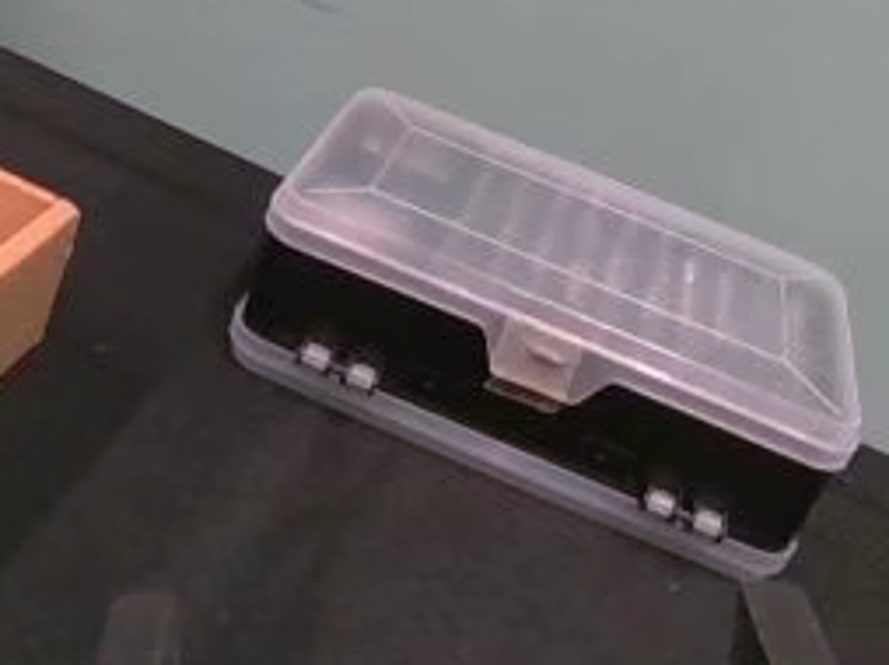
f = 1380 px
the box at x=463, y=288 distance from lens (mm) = 337
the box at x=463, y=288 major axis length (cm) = 15.0
